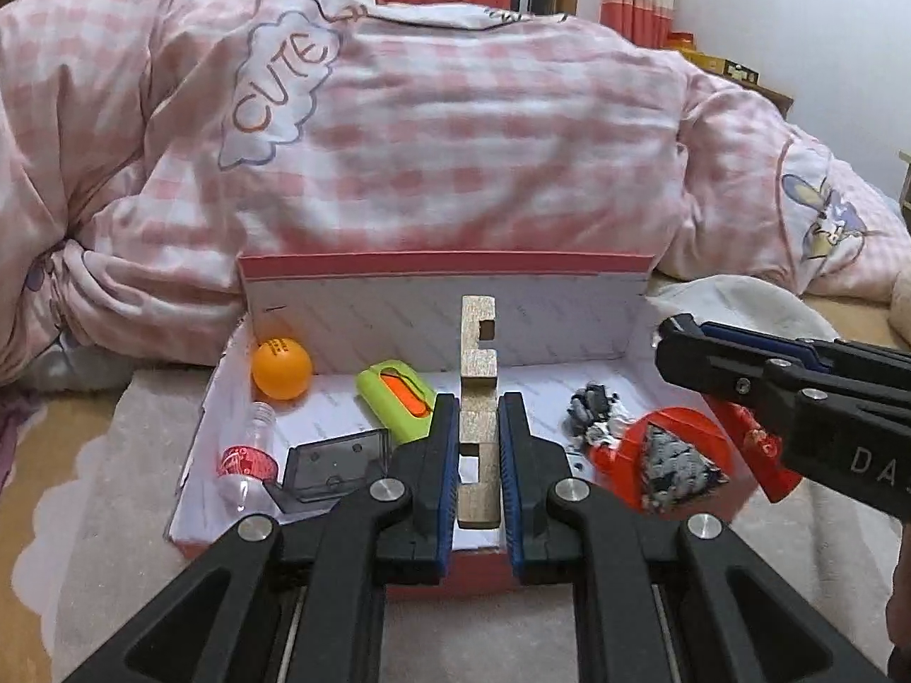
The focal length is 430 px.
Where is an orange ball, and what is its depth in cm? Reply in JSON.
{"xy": [280, 369], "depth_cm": 24.0}
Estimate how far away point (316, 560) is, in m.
0.06
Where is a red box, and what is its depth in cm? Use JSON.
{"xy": [478, 574], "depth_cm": 14.8}
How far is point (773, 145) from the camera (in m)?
0.42
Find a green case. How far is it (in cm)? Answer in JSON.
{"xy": [395, 393], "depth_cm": 25.2}
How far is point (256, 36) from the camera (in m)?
0.23
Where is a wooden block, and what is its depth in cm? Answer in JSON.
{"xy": [479, 376], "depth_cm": 12.6}
